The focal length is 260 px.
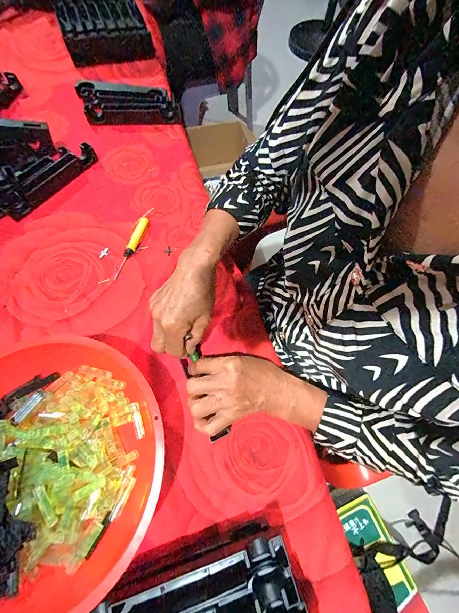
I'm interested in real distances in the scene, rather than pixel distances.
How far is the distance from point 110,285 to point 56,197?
0.765 ft

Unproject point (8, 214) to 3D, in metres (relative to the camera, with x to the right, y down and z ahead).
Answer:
(-0.389, -0.162, 0.457)

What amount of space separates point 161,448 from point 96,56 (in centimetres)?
91.6

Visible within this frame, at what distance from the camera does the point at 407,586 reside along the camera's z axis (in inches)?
24.09

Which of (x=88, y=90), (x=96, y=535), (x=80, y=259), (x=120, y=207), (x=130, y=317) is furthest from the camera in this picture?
(x=88, y=90)

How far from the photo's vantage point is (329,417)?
29.4 centimetres

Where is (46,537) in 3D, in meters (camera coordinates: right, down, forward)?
(-0.180, 0.228, 0.256)

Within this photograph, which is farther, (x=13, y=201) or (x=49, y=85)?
(x=49, y=85)

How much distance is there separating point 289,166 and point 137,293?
27.7cm

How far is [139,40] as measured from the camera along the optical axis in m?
0.697

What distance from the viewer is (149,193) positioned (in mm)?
499

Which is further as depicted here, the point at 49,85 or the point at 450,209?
the point at 49,85

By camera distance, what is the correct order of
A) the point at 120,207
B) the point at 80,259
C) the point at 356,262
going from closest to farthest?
the point at 356,262, the point at 80,259, the point at 120,207

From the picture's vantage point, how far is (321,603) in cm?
26.4

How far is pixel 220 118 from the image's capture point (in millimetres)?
1394

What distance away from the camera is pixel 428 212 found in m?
0.156

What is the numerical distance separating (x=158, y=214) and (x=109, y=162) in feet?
0.573

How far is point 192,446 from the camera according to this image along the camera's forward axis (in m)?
0.323

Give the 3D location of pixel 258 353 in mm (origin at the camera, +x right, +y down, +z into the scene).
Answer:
(42, 67, 369)

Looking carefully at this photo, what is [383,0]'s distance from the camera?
0.576 feet

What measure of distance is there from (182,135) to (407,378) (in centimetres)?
60.0

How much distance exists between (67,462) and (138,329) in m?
0.170

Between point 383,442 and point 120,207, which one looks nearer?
point 383,442
